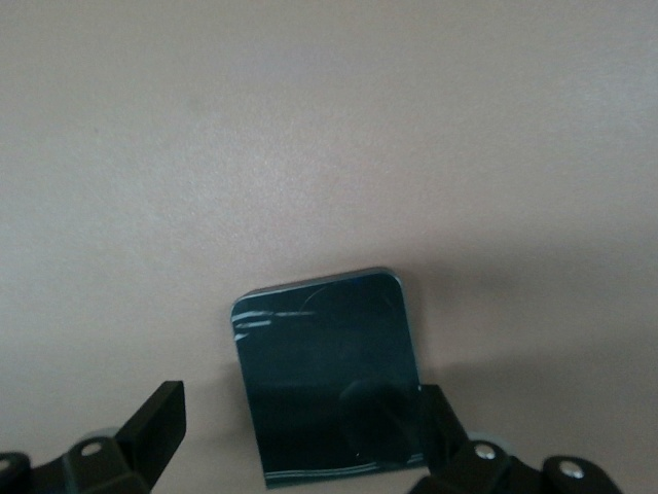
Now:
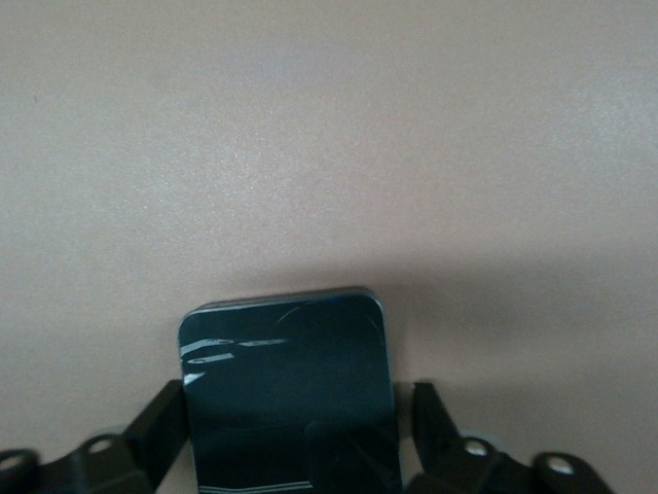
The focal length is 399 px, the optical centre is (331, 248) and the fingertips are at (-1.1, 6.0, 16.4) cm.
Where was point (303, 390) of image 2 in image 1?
[336, 361]
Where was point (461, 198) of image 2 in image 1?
[463, 183]
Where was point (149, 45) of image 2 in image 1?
[185, 76]
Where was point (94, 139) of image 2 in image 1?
[146, 160]
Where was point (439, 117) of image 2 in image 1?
[439, 114]
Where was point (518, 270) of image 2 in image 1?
[520, 243]
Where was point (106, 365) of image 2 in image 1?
[171, 349]
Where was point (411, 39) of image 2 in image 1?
[409, 48]
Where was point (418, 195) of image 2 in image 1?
[426, 183]
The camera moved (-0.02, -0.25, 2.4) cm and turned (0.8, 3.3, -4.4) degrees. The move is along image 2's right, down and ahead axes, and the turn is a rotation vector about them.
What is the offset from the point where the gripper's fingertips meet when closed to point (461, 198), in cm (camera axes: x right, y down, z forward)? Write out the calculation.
Match in image 1: (463, 183)
Lens distortion: small
Corrected for the turn = (463, 183) rotated by (-0.8, -3.3, 4.4) degrees = (442, 199)
Parallax in x = 442 - 461 = -19 px
Pixels from centre = 442 - 331 = 111 px
Depth = (focal length * move right - pixels from centre * move ahead) / parallax = (399 * (-0.02) - 111 * 2.4) / (-19) = (-7.98 - 266.4) / (-19) = -274.38 / (-19) = 14.4 cm
Right of the camera = (x - centre x) * depth / focal length = (461 - 331) * 14.4 / 399 = 4.7 cm
Down from the camera = (y - centre y) * depth / focal length = (198 - 248) * 14.4 / 399 = -1.8 cm
From the fingertips = (right, down, depth) - fingertips = (4.7, -1.8, 14.4) - (-1.1, 6.0, 16.4) = (5.8, -7.8, -2.0) cm
Between the fingers? no
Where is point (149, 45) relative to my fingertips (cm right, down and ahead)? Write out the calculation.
Match in image 1: (185, 76)
Lens distortion: small
Corrected for the turn = (185, 76) rotated by (-0.8, -3.3, 4.4) degrees = (173, 67)
Parallax in x = 173 - 149 = 24 px
Pixels from centre = 173 - 331 = -158 px
Depth = (focal length * move right - pixels from centre * move ahead) / parallax = (399 * (-0.02) - (-158) * 2.4) / 24 = (-7.98 - (-379.2)) / 24 = 371.22 / 24 = 15.5 cm
Right of the camera ~ -7.2 cm
Down from the camera ~ -8.0 cm
From the fingertips = (right, down, depth) - fingertips = (-7.2, -8.0, 15.5) - (-1.1, 6.0, 16.4) = (-6.1, -14.0, -0.9) cm
Between the fingers? no
